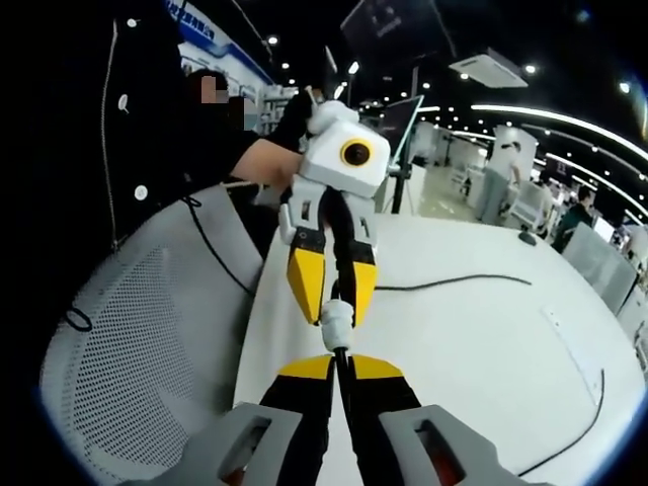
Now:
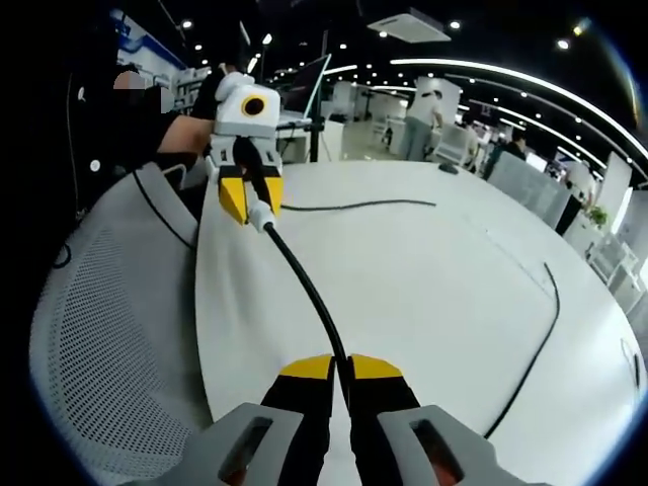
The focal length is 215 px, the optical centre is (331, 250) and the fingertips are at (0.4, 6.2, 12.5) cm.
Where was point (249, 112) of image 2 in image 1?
[349, 161]
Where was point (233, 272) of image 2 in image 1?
[288, 339]
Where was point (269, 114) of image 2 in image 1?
[374, 169]
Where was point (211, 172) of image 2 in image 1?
[284, 228]
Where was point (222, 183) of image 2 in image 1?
[295, 256]
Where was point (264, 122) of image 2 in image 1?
[365, 176]
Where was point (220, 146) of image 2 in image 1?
[303, 194]
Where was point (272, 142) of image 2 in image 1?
[370, 205]
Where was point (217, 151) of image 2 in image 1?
[298, 201]
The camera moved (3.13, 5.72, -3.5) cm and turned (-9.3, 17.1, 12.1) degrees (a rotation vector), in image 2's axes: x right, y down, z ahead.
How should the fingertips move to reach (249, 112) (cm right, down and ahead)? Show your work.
Same point in image 1: (349, 161)
Lens distortion: too large to triangulate
Estimated depth ≈ 20.0 cm
Right of the camera ≈ -9.6 cm
Down from the camera ≈ -16.2 cm
From the fingertips = (right, down, depth) − fingertips = (-9.6, -16.2, 20.0) − (0.4, 6.2, 12.5) = (-10.0, -22.4, 7.5) cm
Would the fingertips close on that exact spot? no
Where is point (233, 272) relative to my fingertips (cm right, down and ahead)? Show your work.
Same point in image 1: (288, 339)
Lens distortion: too large to triangulate
Estimated depth ≈ 27.0 cm
Right of the camera ≈ -13.4 cm
Down from the camera ≈ 3.0 cm
From the fingertips = (right, down, depth) − fingertips = (-13.4, 3.0, 27.0) − (0.4, 6.2, 12.5) = (-13.8, -3.2, 14.5) cm
Would the fingertips close on that exact spot? no
